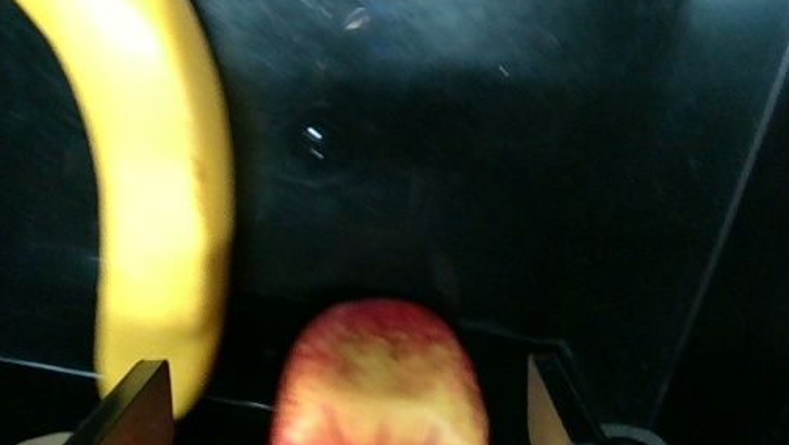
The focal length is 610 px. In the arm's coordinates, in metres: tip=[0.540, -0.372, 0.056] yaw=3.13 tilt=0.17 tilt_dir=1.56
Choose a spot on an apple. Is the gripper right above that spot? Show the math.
Apple: pixel (381, 417)
Going straight down, the gripper lands at: (363, 268)
Offset right in the picture: about 0.007 m
Offset up in the picture: about -0.014 m
Picture right, in the arm's axes = (cos(yaw), sin(yaw)) = (cos(3.13), sin(3.13)) = (-1.000, 0.012)
Picture up, in the arm's axes = (-sin(yaw), cos(yaw)) = (-0.012, -1.000)
Move = offset right * picture right + offset up * picture up = 0.007 * (-1.000, 0.012) + (-0.014) * (-0.012, -1.000) = (-0.007, 0.014) m
Target = tip + move = (0.540, -0.372) + (-0.007, 0.014) = (0.533, -0.358) m
Distance to move = sqrt((-0.007)^2 + 0.014^2) = 0.016 m
Lined up (within 0.02 m)? 0.016 < 0.02, so yes
